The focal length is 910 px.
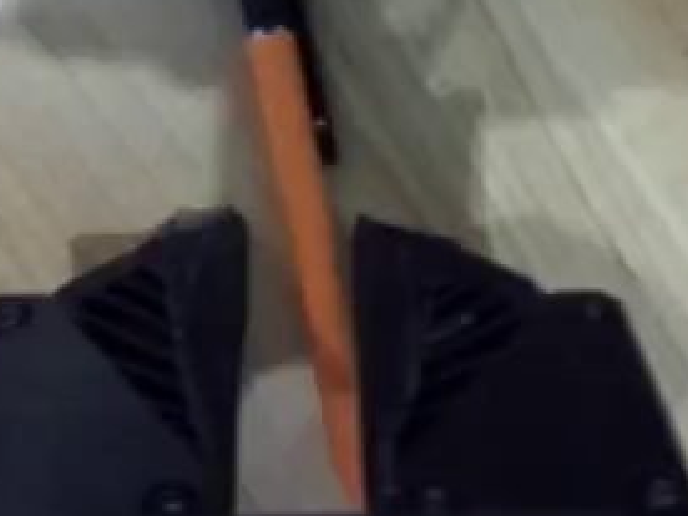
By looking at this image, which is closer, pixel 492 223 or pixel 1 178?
pixel 1 178

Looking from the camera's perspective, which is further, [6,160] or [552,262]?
[552,262]

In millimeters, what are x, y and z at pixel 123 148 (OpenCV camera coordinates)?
(-49, -24, 198)

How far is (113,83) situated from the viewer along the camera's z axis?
19.5 centimetres

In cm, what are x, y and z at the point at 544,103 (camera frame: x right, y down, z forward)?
(4.6, -3.6, 21.1)

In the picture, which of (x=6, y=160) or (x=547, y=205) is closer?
(x=6, y=160)

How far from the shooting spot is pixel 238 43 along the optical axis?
19.7cm

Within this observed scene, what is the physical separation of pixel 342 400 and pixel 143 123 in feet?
0.26

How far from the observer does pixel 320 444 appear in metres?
0.22

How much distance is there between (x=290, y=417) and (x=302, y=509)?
0.079 feet

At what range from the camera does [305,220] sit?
0.658ft

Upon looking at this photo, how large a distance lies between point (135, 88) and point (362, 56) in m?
0.05

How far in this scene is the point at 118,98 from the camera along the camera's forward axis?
7.70 inches

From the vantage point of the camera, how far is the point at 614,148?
21.6cm

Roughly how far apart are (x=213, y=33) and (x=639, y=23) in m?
0.10

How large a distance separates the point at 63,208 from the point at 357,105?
0.07 meters

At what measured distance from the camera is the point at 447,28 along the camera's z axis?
0.668ft

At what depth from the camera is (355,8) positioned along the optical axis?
0.654 ft

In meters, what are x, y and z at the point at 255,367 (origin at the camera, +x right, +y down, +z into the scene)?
(-0.021, 0.025, 0.215)

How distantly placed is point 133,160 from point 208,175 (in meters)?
0.02

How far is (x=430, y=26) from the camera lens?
0.666 ft
